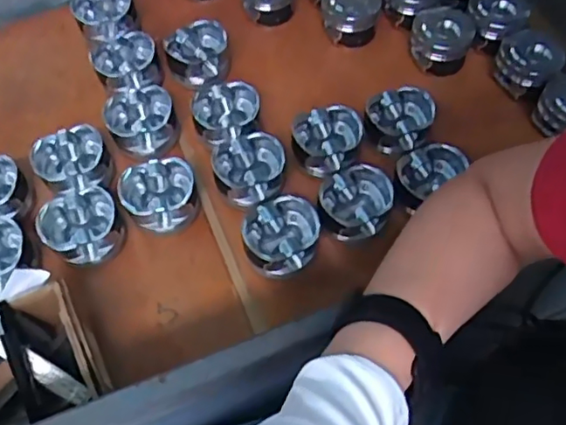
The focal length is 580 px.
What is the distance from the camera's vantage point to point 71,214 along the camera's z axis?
0.667 m

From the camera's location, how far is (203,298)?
0.652 metres

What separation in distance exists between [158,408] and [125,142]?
1.310ft

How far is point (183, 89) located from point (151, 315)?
31.4 centimetres

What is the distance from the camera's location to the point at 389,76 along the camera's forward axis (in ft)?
2.862

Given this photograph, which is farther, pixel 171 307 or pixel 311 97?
pixel 311 97

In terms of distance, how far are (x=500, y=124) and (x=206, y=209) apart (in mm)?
400

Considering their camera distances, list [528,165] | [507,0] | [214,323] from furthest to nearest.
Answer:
[507,0]
[214,323]
[528,165]

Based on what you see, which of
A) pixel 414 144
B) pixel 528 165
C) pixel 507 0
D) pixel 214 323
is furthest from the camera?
pixel 507 0

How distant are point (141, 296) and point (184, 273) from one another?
5.5 cm

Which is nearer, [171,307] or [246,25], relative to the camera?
[171,307]

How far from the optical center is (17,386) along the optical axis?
55.1 centimetres

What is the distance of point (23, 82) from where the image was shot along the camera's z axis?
0.825 metres

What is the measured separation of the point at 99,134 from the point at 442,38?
46.6cm

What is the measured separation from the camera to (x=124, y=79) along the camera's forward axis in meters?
0.760

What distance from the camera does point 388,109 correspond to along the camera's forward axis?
743mm

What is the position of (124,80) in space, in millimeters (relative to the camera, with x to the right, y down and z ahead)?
(-207, -173, 760)

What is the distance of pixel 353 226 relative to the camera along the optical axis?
2.124 ft

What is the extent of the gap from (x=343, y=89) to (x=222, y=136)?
24.1 cm

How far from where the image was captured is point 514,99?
0.792 metres

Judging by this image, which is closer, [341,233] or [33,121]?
[341,233]

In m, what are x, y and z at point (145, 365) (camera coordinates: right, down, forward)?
(-0.145, 0.161, 0.614)

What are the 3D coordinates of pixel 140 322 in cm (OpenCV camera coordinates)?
(-15.7, 12.1, 63.9)
